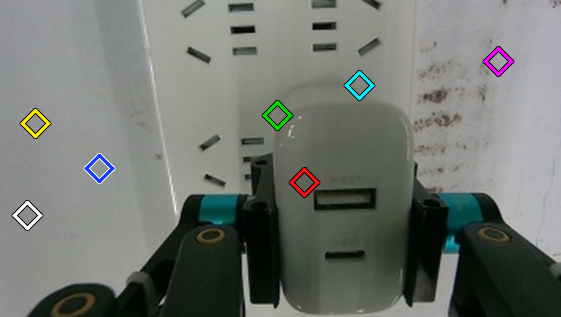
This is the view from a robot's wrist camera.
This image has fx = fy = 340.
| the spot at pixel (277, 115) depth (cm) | 11 |
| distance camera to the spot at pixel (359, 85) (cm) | 11 |
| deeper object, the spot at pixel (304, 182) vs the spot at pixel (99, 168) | spot at pixel (99, 168) |
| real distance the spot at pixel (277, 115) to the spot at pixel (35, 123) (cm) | 10 |
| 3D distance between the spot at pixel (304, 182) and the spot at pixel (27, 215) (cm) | 14 |
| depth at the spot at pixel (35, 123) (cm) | 14 |
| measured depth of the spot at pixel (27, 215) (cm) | 15 |
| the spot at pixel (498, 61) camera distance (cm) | 14 |
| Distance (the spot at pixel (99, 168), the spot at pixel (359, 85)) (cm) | 11 |
